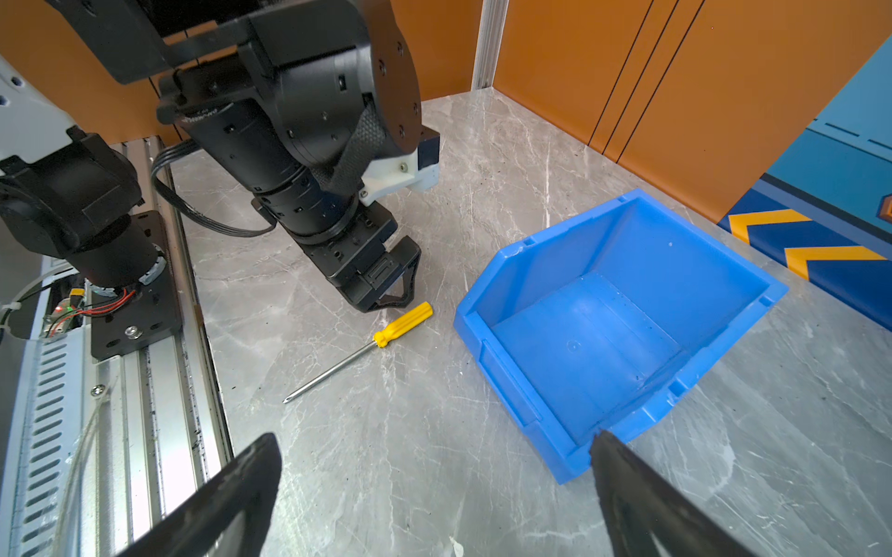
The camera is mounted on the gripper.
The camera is 11.7 inches above the table.
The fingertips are 7.6 inches off the table.
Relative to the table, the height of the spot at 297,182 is 6.9 inches.
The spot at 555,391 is 0.0 inches above the table.
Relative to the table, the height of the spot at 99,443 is 0.0 inches.
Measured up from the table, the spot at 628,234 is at 2.7 inches.
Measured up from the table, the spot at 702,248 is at 4.0 inches.
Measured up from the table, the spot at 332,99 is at 9.3 inches.
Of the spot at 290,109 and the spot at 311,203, the spot at 311,203 is lower.
